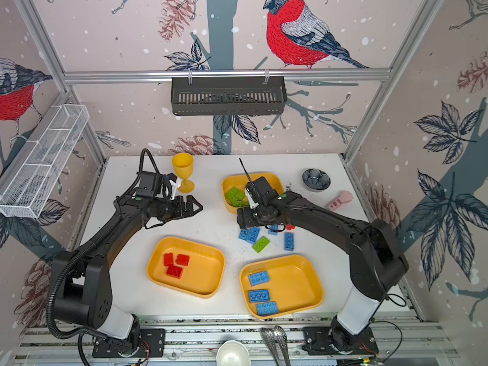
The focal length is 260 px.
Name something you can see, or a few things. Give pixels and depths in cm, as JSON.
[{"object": "blue lego brick", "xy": [288, 237], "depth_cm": 94.6}, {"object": "red lego brick", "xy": [182, 259], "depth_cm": 90.2}, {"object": "small red lego brick", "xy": [168, 258], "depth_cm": 91.0}, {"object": "blue lego brick", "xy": [264, 295], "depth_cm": 81.4}, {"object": "black hanging wire basket", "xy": [189, 97], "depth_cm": 97.2}, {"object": "yellow plastic goblet", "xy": [183, 161], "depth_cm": 103.5}]
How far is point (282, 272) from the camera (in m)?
0.883
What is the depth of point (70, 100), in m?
0.994
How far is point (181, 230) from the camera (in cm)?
99.8
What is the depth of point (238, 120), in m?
1.159
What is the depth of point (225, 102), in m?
1.090
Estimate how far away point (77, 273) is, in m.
0.486
